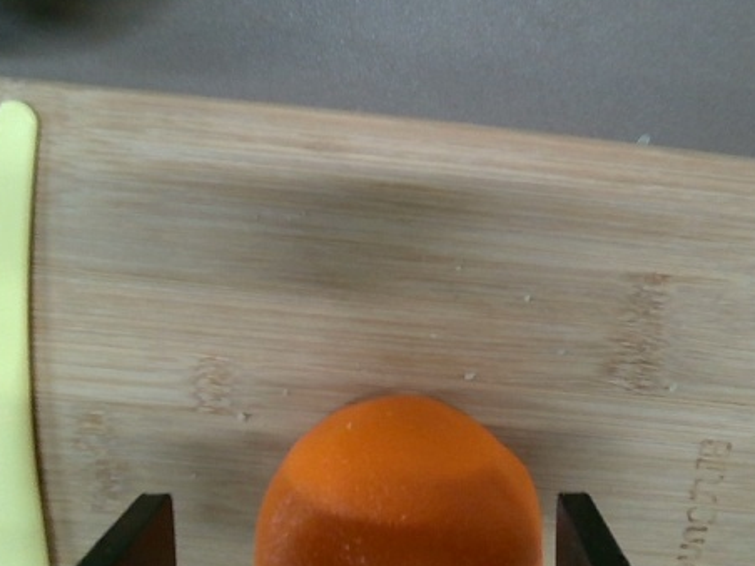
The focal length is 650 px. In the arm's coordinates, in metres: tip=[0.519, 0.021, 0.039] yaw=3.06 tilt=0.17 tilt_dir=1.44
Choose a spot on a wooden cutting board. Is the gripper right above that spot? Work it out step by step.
Wooden cutting board: pixel (253, 267)
Spot straight below the gripper: (367, 507)
Gap right in the image ≈ -0.033 m
Gap up in the image ≈ 0.055 m
Image right, in the arm's axes = (cos(yaw), sin(yaw)) = (cos(3.06), sin(3.06)) = (-0.997, 0.082)
Image up, in the arm's axes = (-sin(yaw), cos(yaw)) = (-0.082, -0.997)
Move = gap right · image right + gap up · image up = -0.033 · (-0.997, 0.082) + 0.055 · (-0.082, -0.997) = (0.028, -0.058) m
Target = tip + move = (0.519, 0.021) + (0.028, -0.058) = (0.547, -0.037) m
Distance to move = √(0.028² + (-0.058)²) = 0.064 m
Lined up (within 0.02 m)? 0.064 ≥ 0.02, so no
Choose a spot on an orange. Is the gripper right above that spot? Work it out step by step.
Orange: pixel (396, 538)
Spot straight below the gripper: (367, 507)
Gap right in the image ≈ 0.008 m
Gap up in the image ≈ 0.006 m (measured parallel to the ground, though from here the point appears below the landing spot)
Image right, in the arm's axes = (cos(yaw), sin(yaw)) = (cos(3.06), sin(3.06)) = (-0.997, 0.082)
Image up, in the arm's axes = (-sin(yaw), cos(yaw)) = (-0.082, -0.997)
Move = gap right · image right + gap up · image up = 0.008 · (-0.997, 0.082) + 0.006 · (-0.082, -0.997) = (-0.008, -0.005) m
Target = tip + move = (0.519, 0.021) + (-0.008, -0.005) = (0.511, 0.016) m
Distance to move = √((-0.008)² + (-0.005)²) = 0.009 m
Lined up (within 0.02 m)? 0.009 < 0.02, so yes
